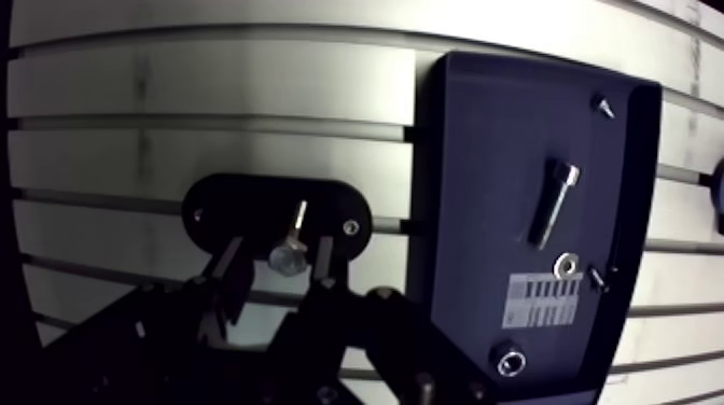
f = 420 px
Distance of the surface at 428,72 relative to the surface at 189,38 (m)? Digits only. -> 0.133
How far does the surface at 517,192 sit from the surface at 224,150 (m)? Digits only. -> 0.159
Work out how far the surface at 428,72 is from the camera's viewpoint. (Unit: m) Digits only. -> 0.203
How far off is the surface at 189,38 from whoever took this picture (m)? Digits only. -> 0.203
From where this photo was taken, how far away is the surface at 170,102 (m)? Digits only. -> 0.206
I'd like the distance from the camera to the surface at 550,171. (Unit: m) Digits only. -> 0.208
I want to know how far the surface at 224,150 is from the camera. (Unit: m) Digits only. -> 0.213
